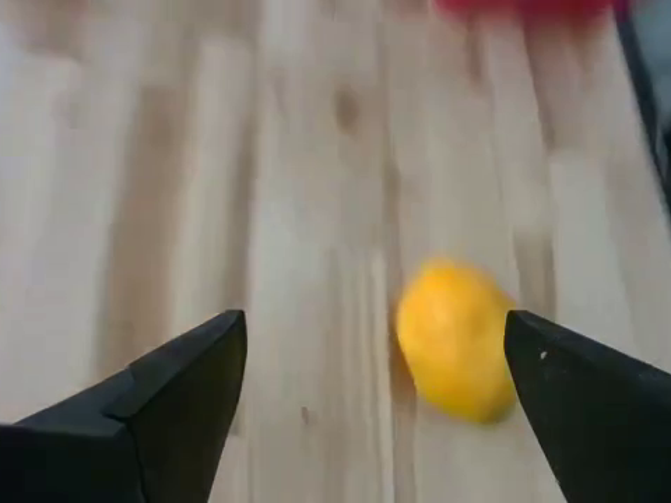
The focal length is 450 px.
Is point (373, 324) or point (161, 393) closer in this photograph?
point (161, 393)

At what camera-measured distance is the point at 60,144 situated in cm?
30.6

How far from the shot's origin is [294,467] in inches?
10.25

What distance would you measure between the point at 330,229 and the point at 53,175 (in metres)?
0.186

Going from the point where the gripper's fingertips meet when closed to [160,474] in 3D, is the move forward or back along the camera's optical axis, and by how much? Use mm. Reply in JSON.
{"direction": "back", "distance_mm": 44}

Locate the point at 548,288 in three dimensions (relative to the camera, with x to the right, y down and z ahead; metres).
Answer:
(0.157, 0.027, 0.330)

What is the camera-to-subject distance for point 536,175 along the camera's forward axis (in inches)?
14.38

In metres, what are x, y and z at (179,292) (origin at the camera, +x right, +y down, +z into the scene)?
(-0.098, 0.026, 0.285)

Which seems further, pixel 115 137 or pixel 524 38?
pixel 524 38

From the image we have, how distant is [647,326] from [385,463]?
0.743 ft

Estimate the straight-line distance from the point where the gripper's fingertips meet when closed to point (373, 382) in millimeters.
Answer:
187

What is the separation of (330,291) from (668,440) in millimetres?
246

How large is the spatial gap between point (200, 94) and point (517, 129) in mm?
258

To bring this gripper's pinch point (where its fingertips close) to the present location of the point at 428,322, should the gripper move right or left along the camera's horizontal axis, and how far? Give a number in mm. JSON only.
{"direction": "right", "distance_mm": 40}

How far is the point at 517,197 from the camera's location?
35.4cm

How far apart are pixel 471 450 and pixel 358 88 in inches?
10.94

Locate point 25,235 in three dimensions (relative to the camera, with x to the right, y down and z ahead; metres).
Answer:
(-0.192, -0.010, 0.281)

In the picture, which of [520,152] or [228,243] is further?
[520,152]

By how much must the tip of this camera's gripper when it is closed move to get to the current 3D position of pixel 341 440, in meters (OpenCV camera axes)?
(-0.007, 0.093, 0.160)

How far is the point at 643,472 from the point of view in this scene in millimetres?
65

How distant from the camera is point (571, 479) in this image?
3.23 inches

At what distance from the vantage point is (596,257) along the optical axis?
347 mm

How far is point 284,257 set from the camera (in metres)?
0.304

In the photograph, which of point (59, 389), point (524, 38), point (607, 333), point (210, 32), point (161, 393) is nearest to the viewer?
point (161, 393)

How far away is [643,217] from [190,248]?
1.174 ft

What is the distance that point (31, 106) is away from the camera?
312 millimetres

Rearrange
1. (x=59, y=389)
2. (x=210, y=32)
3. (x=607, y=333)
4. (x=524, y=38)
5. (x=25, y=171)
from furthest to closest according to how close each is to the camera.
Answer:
(x=524, y=38) → (x=210, y=32) → (x=607, y=333) → (x=25, y=171) → (x=59, y=389)
